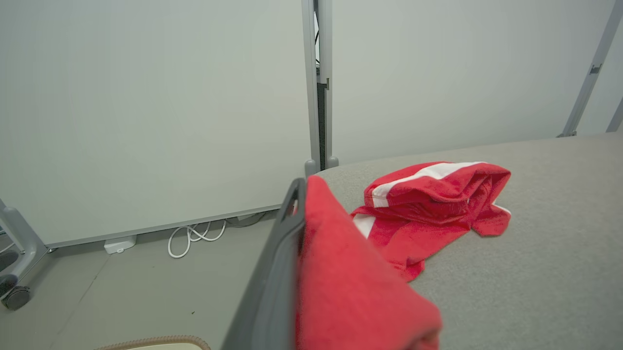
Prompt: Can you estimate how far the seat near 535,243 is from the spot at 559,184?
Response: 18.3 cm

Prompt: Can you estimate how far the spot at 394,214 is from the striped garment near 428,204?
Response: 4.5 cm

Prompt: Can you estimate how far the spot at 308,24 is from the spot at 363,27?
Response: 15.1 cm

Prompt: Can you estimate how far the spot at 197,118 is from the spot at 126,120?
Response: 18.4 cm

